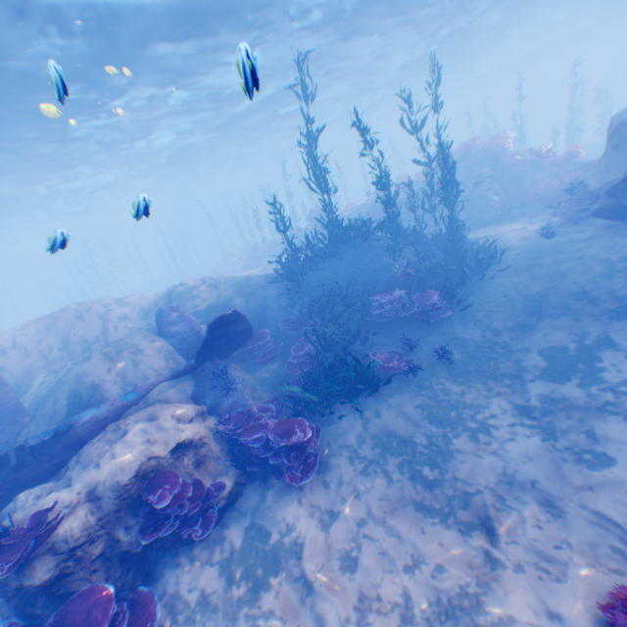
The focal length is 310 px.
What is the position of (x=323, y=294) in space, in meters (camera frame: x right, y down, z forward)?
(0.37, -0.69, 11.30)

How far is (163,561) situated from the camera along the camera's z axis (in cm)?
622

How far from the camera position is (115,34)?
12.9m

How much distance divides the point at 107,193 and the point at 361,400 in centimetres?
4515

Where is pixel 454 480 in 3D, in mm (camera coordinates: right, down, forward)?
(2757, 3276, 6148)

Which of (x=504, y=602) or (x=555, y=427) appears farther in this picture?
(x=555, y=427)

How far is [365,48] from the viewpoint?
73.5ft

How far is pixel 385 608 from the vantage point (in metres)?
4.70

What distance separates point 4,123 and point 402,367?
23.5 m

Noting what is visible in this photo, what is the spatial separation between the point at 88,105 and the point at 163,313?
51.3ft

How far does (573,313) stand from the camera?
24.8 feet

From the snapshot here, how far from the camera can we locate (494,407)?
6.82 metres

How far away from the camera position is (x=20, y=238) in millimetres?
50188

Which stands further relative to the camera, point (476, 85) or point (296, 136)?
point (476, 85)

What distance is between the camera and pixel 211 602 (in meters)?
5.56

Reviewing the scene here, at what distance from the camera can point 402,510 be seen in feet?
20.0

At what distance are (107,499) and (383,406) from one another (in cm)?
608

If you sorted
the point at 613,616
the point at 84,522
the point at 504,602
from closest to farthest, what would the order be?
the point at 613,616, the point at 504,602, the point at 84,522

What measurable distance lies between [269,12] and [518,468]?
2018 centimetres

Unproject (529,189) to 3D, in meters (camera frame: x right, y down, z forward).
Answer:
(11.21, -6.43, 16.27)

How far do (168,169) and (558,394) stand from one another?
142 feet

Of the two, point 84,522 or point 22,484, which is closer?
point 84,522

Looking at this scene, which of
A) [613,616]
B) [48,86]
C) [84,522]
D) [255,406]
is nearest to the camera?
[613,616]
